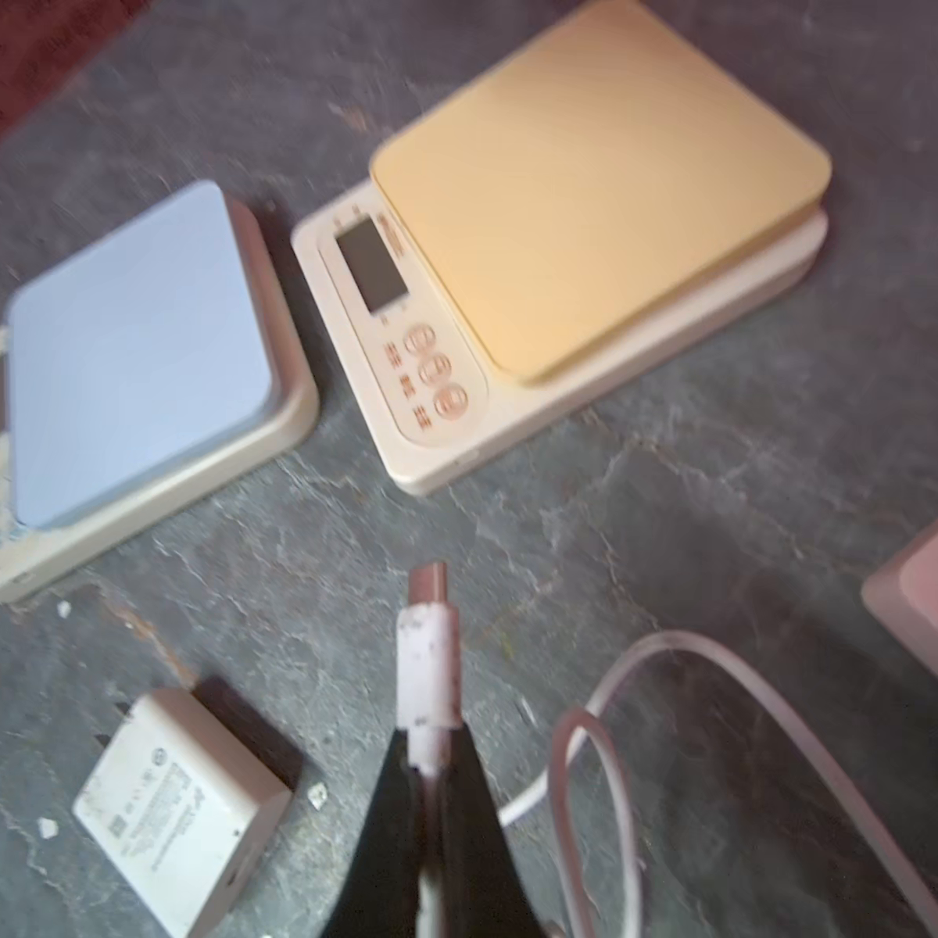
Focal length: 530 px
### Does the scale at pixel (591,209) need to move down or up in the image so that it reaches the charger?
Down.

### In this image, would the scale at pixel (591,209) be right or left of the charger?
Right.

